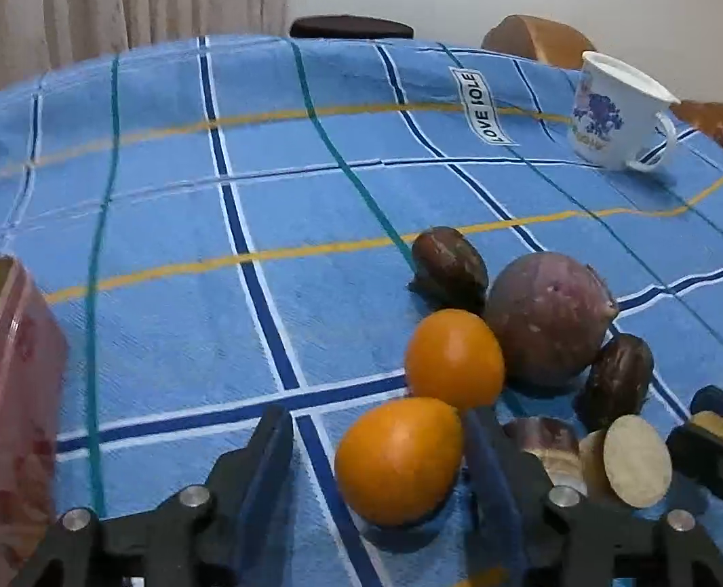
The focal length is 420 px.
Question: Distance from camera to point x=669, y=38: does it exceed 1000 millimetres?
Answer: Yes.

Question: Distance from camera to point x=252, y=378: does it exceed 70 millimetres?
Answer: Yes.

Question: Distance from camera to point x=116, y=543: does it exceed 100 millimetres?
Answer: No.

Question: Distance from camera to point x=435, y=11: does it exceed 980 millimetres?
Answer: Yes.

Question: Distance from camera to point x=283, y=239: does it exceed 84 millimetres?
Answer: Yes.

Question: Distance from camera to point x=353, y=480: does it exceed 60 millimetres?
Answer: Yes.

